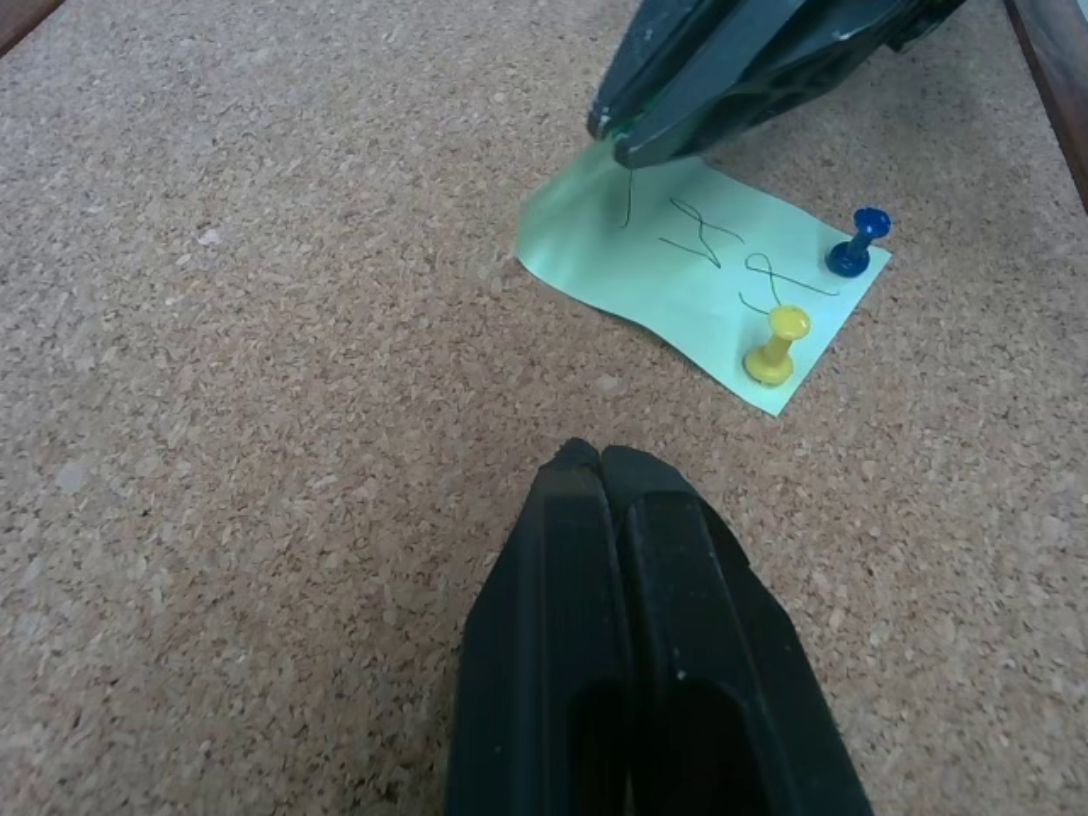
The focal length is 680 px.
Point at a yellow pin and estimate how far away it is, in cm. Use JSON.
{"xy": [776, 337], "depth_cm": 11.1}
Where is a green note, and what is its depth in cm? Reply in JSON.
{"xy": [694, 257], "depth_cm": 13.5}
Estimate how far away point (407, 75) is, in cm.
16.6
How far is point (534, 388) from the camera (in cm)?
11.7
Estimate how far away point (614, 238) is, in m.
0.137
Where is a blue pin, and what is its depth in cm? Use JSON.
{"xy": [859, 240], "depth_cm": 12.5}
